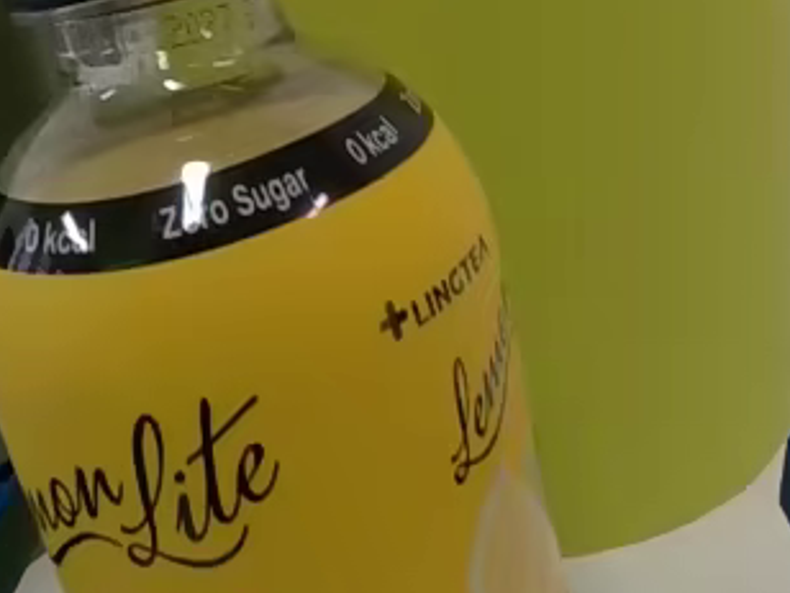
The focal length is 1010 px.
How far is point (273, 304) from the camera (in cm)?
9.6
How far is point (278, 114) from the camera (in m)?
0.103
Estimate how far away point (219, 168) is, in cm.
9.8
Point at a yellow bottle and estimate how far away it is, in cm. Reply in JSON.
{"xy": [257, 373], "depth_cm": 9.6}
